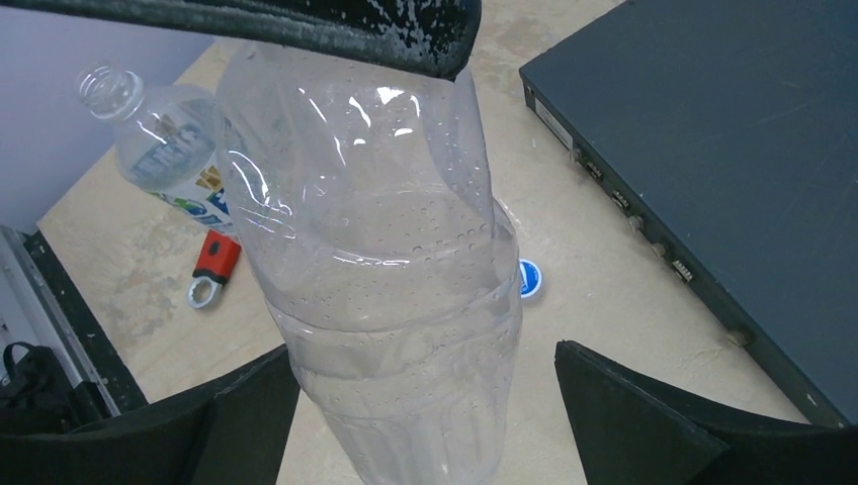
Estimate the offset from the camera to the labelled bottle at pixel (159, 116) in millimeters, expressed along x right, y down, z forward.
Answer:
(-155, -73, 243)
